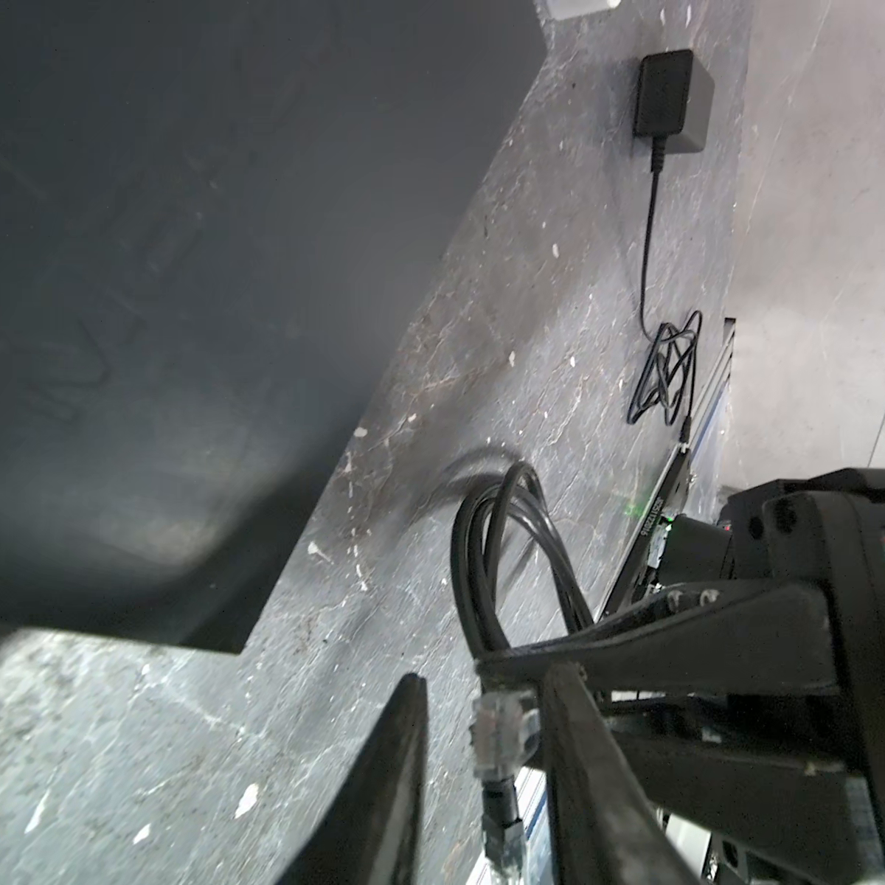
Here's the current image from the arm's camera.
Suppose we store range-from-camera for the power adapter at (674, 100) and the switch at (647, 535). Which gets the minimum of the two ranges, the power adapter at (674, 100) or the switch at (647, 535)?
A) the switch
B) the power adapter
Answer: B
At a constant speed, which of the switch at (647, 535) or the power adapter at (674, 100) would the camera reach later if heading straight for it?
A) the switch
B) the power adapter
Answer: A
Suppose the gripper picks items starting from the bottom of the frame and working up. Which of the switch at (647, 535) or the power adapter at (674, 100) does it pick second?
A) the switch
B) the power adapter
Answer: B
